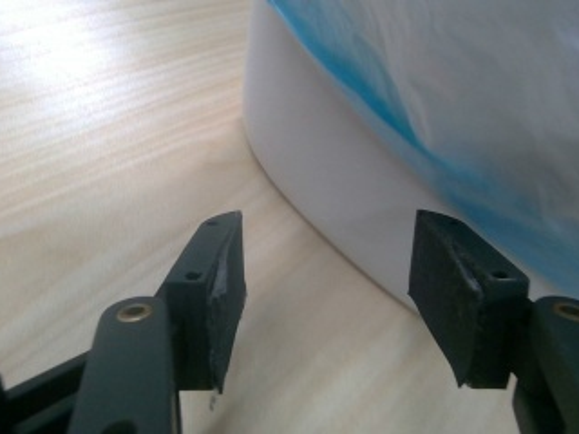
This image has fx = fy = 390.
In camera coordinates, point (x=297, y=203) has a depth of 16.6 centimeters.
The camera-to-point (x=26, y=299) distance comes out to 12.5 centimeters.
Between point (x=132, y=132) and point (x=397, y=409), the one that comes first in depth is point (x=397, y=409).
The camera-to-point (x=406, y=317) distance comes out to 15.2 centimeters.
